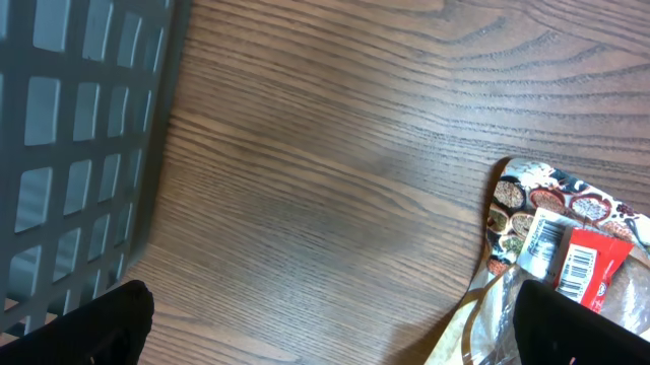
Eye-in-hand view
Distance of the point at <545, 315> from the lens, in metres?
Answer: Approximately 0.061 m
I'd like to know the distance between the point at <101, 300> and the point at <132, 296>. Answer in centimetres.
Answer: Approximately 0.9 cm
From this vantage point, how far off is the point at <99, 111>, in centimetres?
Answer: Approximately 15.5 cm
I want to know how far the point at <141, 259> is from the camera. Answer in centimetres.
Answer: Approximately 27.1 cm
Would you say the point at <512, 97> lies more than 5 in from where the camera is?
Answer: Yes
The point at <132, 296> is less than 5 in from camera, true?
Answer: Yes
